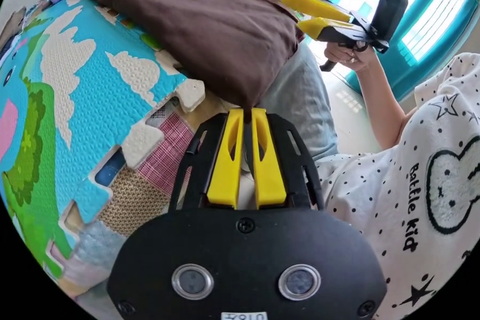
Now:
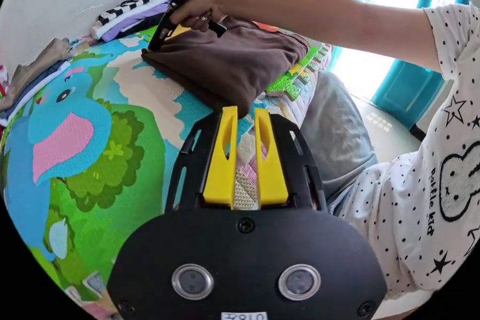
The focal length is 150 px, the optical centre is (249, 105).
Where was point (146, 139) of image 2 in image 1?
[45, 128]
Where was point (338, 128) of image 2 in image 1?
[298, 109]
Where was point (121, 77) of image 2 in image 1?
[47, 46]
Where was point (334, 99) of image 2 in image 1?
[301, 74]
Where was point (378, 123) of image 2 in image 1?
[348, 103]
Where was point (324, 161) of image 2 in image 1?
hidden
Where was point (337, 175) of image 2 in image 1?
hidden
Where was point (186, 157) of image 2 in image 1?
on the gripper
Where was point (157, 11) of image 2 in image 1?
out of view
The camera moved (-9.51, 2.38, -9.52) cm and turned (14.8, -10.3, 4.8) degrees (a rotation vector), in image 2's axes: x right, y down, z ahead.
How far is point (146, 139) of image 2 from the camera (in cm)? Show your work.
Match in image 1: (45, 128)
Lens distortion: too large to triangulate
Depth ≈ 20.9 cm
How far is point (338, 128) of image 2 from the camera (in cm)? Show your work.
Match in image 1: (298, 109)
Lens distortion: too large to triangulate
Depth ≈ 52.1 cm
